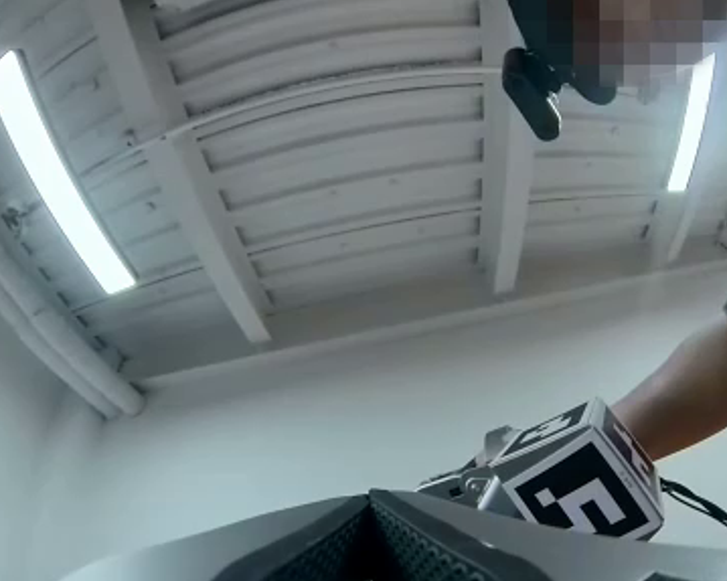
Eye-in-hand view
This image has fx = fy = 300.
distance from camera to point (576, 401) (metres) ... 1.3
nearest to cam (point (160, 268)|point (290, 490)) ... point (290, 490)
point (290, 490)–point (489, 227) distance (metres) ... 1.8
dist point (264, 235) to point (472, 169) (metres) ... 1.3
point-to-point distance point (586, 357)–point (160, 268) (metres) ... 2.7
